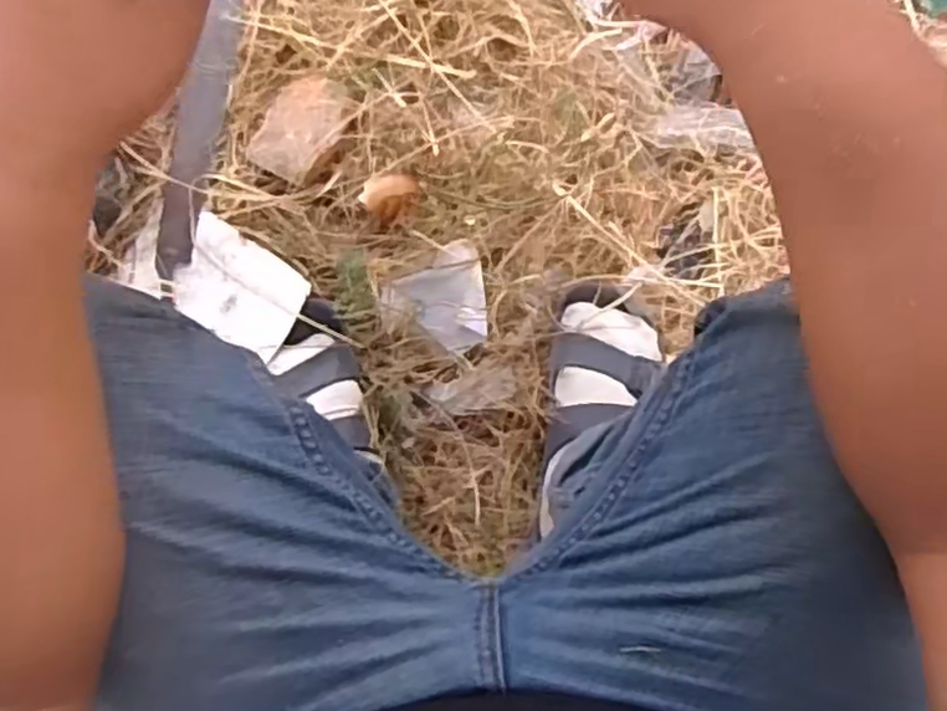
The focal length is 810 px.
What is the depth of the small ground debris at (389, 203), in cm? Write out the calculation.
Edge pixels: (368, 215), (414, 177)
Actual span ≈ 5.3 cm
Span in the image = √((414 − 368)² + (215 − 177)²) = 60 px
Distance from the camera = focal length × actual span / span in the image = 810 × 5.3 / 60 = 71.5 cm
